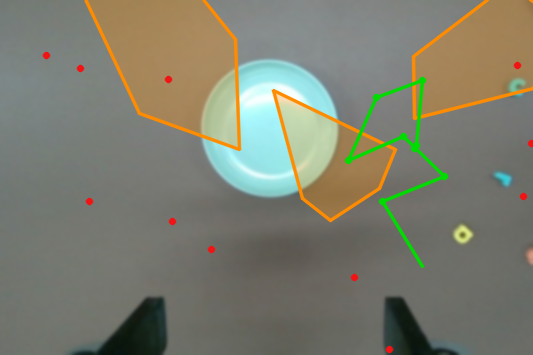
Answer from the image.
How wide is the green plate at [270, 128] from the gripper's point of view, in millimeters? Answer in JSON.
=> {"result_mm": 198}
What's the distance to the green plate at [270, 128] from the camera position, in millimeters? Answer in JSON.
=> {"result_mm": 552}
